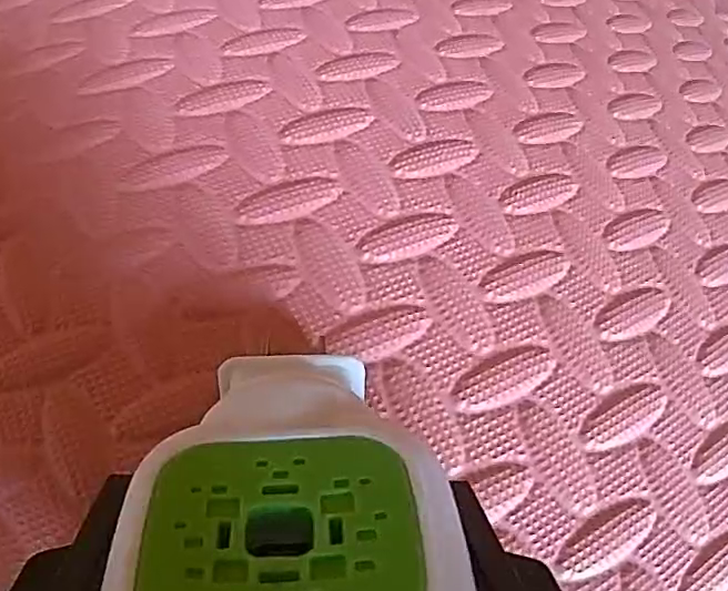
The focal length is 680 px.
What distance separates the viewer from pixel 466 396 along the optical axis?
5.88 inches

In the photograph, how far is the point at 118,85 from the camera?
0.615ft

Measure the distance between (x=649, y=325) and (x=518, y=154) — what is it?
6.4 centimetres

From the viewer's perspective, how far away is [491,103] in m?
0.210

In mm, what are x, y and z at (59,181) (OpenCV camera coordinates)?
(-79, -30, 164)

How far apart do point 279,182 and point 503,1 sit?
0.138 meters

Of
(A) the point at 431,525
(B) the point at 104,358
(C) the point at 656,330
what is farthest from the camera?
(C) the point at 656,330

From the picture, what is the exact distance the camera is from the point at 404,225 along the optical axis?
173 mm

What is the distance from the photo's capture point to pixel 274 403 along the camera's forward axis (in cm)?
10.6

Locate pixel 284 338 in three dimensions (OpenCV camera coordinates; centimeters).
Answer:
(-1.7, 1.0, 14.9)

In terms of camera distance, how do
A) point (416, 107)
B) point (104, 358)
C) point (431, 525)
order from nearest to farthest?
point (431, 525)
point (104, 358)
point (416, 107)

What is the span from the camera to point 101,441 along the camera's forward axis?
128mm

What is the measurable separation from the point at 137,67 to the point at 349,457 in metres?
0.152

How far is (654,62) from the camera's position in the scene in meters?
0.248

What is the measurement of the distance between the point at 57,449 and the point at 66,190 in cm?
7.1

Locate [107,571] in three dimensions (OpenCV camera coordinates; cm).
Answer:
(-3.4, 3.7, 8.2)

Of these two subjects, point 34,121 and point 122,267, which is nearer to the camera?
point 122,267

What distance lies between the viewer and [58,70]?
18.8cm

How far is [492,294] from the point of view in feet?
0.547

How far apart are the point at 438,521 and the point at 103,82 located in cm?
16.3

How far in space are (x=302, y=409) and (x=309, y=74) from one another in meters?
0.130

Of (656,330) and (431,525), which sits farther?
(656,330)

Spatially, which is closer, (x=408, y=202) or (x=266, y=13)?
(x=408, y=202)
